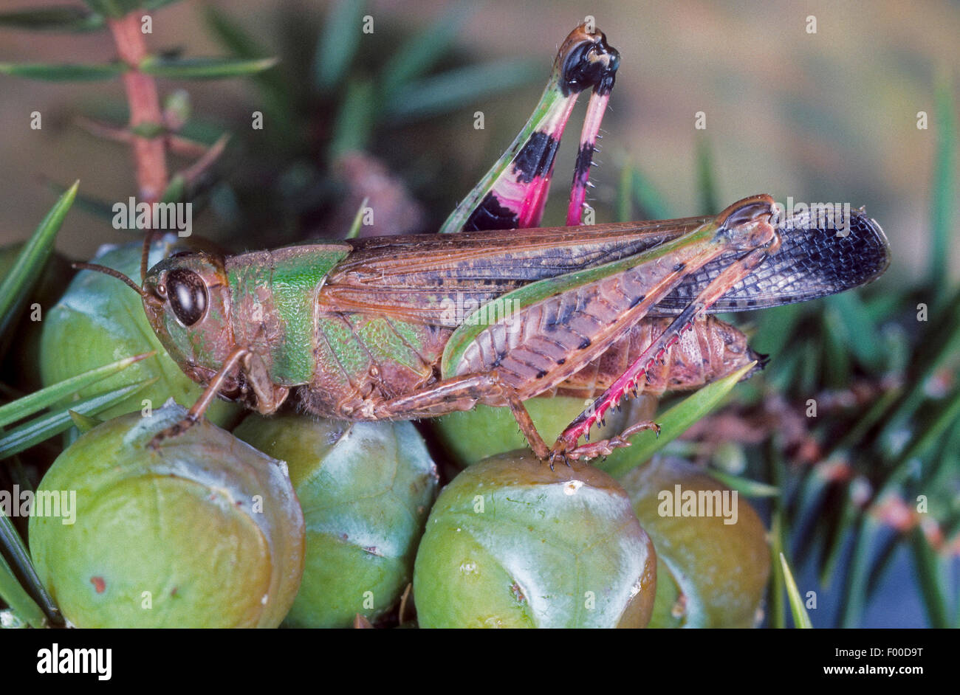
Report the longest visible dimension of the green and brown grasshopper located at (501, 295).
Around 2.8 centimeters long.
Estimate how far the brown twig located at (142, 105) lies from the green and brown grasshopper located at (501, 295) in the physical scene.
Roughly 1.8 centimeters.
